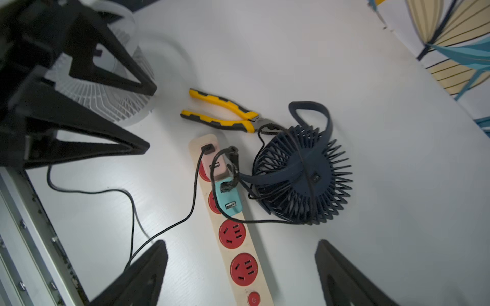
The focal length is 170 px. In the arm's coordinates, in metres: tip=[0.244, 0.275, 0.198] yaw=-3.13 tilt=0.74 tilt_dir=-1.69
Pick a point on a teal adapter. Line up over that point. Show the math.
Teal adapter: at (229, 199)
Going straight down, the gripper lands at: (228, 220)
Offset right in the image: about -0.003 m
Offset up in the image: about 0.026 m
Image right, in the arm's axes = (cos(yaw), sin(yaw)) = (cos(-3.13), sin(-3.13)) = (-1.000, -0.012)
Image up, in the arm's axes = (-sin(yaw), cos(yaw)) = (0.012, -1.000)
Move = offset right * image right + offset up * image up = -0.003 * (-1.000, -0.012) + 0.026 * (0.012, -1.000) = (0.003, -0.026) m
Target = tip + move = (0.244, 0.275) + (0.003, -0.026) = (0.247, 0.249) m
Distance to move = sqrt(0.003^2 + (-0.026)^2) = 0.026 m
Lined up before moving (within 0.02 m)? 0.026 >= 0.02, so no
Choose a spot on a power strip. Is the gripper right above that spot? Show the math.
Power strip: at (233, 238)
Going straight down, the gripper lands at: (228, 220)
Offset right in the image: about 0.008 m
Offset up in the image: about -0.022 m
Image right, in the arm's axes = (cos(yaw), sin(yaw)) = (cos(-3.13), sin(-3.13)) = (-1.000, -0.012)
Image up, in the arm's axes = (-sin(yaw), cos(yaw)) = (0.012, -1.000)
Move = offset right * image right + offset up * image up = 0.008 * (-1.000, -0.012) + (-0.022) * (0.012, -1.000) = (-0.008, 0.022) m
Target = tip + move = (0.244, 0.275) + (-0.008, 0.022) = (0.236, 0.297) m
Distance to move = sqrt((-0.008)^2 + 0.022^2) = 0.023 m
Lined up (within 0.02 m)? 0.023 >= 0.02, so no
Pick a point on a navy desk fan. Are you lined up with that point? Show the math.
Navy desk fan: at (299, 182)
Going straight down, the gripper lands at: (228, 220)
Offset right in the image: about 0.090 m
Offset up in the image: about 0.047 m
Image right, in the arm's axes = (cos(yaw), sin(yaw)) = (cos(-3.13), sin(-3.13)) = (-1.000, -0.012)
Image up, in the arm's axes = (-sin(yaw), cos(yaw)) = (0.012, -1.000)
Move = offset right * image right + offset up * image up = 0.090 * (-1.000, -0.012) + 0.047 * (0.012, -1.000) = (-0.089, -0.048) m
Target = tip + move = (0.244, 0.275) + (-0.089, -0.048) = (0.155, 0.227) m
Distance to move = sqrt((-0.089)^2 + (-0.048)^2) = 0.101 m
Lined up (within 0.02 m)? 0.101 >= 0.02, so no
